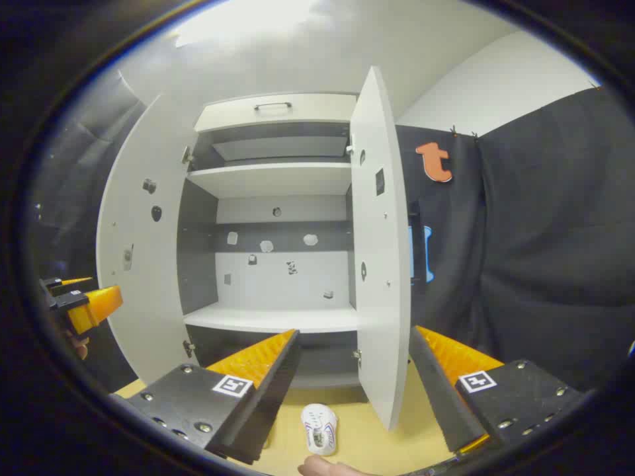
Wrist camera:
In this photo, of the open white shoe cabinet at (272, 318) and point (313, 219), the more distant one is point (313, 219).
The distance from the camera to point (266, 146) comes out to 69.9 centimeters.
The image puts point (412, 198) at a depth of 97.2 centimeters.
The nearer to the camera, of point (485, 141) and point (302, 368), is point (302, 368).
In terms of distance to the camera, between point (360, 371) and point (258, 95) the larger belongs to point (258, 95).
